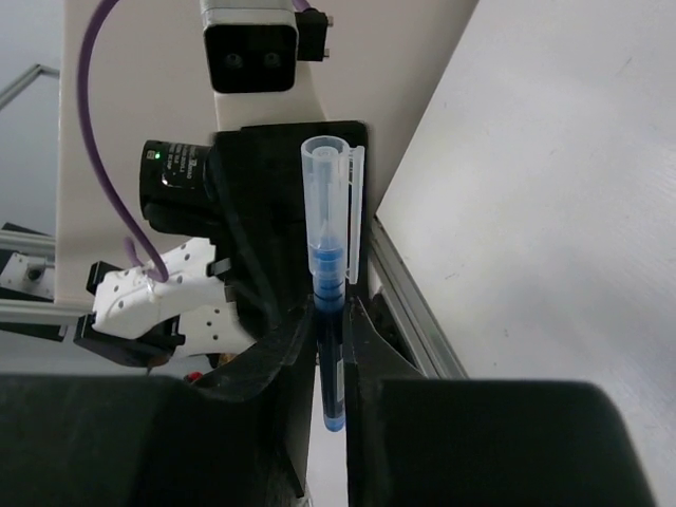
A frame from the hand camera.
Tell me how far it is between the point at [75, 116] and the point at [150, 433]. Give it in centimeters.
75.3cm.

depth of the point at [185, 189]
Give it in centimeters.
26.8cm.

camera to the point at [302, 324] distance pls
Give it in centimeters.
11.1cm.

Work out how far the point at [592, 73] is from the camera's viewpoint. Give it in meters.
0.431m.

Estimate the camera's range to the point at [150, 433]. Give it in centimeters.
3.1cm.

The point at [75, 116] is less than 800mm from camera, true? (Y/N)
Y.

